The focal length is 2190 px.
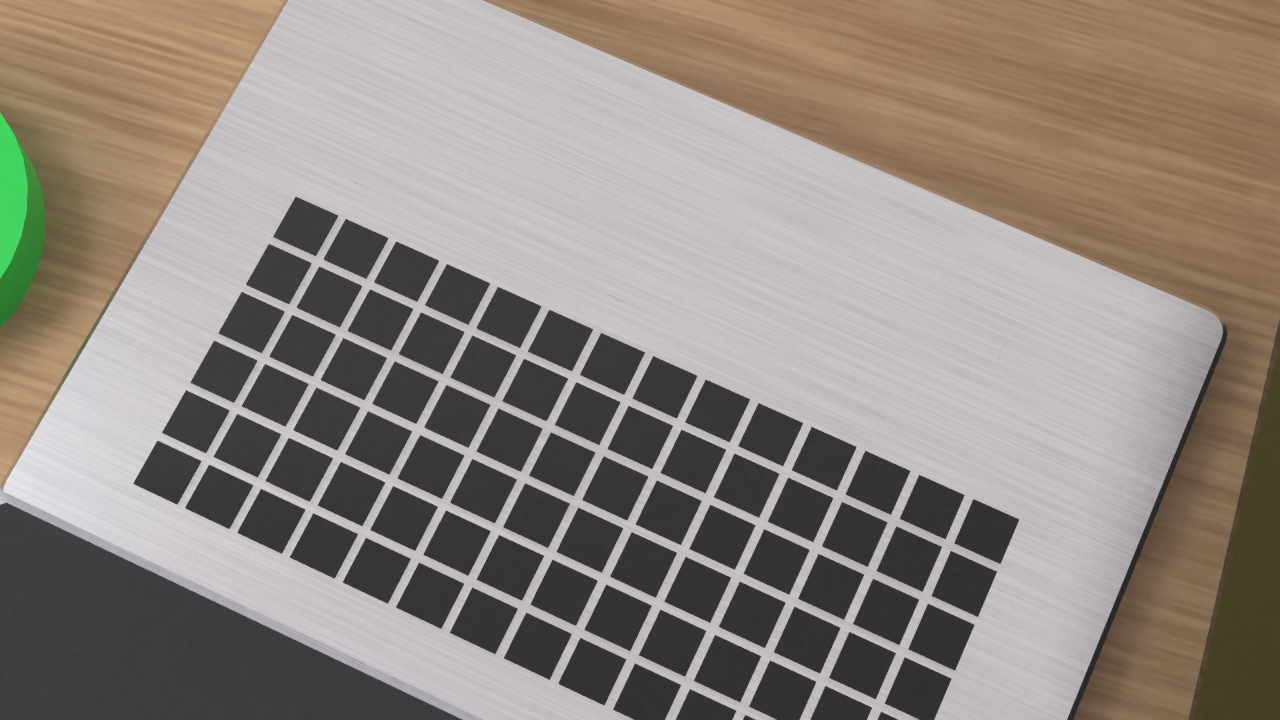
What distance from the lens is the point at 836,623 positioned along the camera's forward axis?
695mm

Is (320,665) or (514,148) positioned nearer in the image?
(320,665)

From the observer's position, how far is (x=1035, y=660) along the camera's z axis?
27.23 inches

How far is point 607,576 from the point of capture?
2.293 ft

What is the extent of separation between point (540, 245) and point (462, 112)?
0.06m

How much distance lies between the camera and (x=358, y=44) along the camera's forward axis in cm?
75.9

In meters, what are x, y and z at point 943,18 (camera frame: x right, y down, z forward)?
(0.108, -0.121, 0.778)

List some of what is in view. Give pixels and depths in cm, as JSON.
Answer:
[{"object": "laptop", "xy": [578, 414], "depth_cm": 71.5}]

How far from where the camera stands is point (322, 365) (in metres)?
0.72

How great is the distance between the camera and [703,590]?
27.43 inches

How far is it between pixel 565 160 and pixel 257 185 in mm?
104

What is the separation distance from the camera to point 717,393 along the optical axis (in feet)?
2.36

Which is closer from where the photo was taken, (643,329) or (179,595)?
(179,595)

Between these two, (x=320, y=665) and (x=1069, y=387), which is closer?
(x=320, y=665)

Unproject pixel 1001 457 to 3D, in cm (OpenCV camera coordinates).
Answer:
(11.8, 3.2, 71.3)

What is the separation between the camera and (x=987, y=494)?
2.326ft

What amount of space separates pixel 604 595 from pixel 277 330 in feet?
0.46

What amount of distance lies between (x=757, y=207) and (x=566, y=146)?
6.8cm
